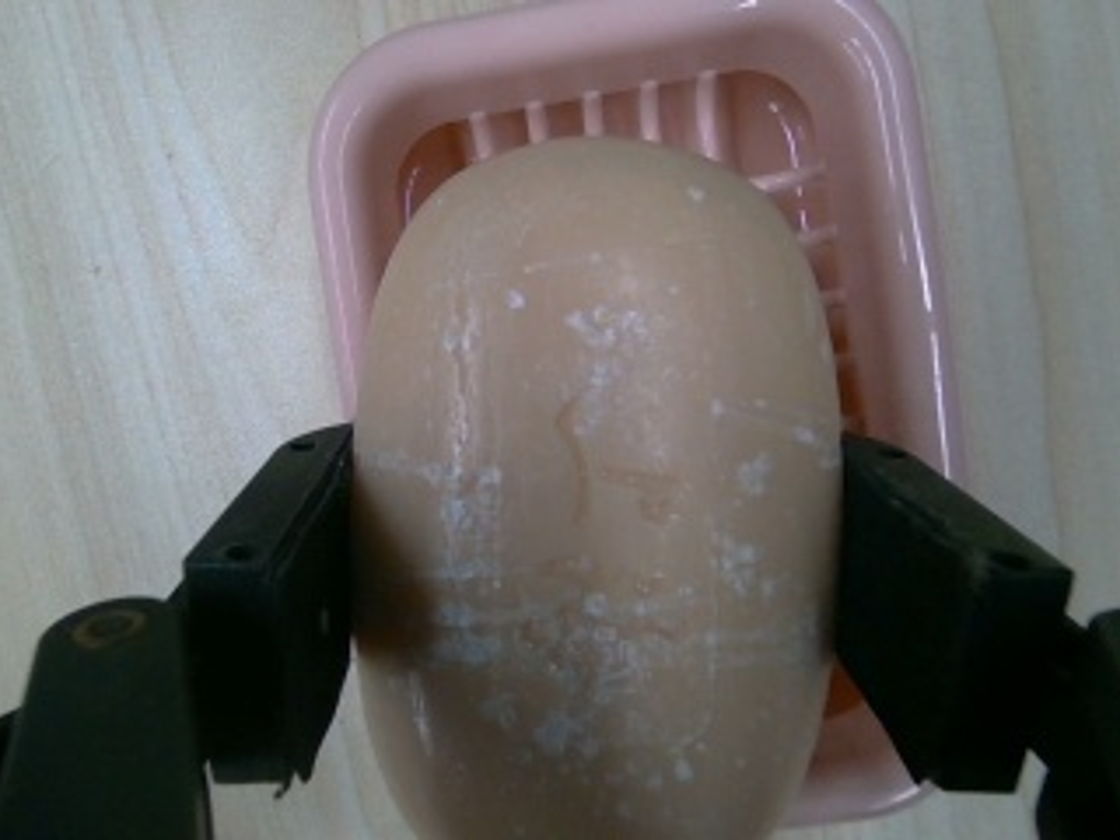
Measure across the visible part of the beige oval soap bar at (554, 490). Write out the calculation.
Actual size ≈ 5.1 cm
Opposite edges: (355, 490), (838, 490)
Apparent size = 838 − 355 = 483 px
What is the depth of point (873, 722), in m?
0.109
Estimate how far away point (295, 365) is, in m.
0.140
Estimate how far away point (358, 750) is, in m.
0.146
